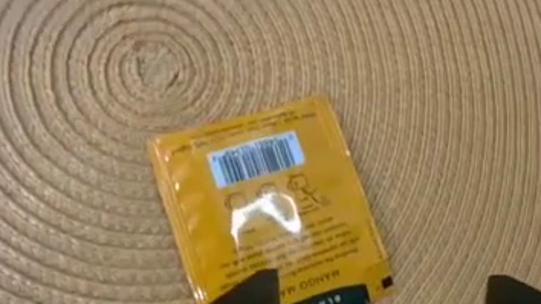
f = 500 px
Relative to my fingers, the yellow tea packet at [257, 177] is on my left.
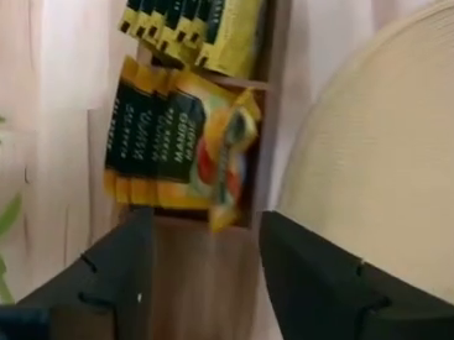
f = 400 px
Relative to my fingers, the yellow tea packet at [231, 130] is on my right.
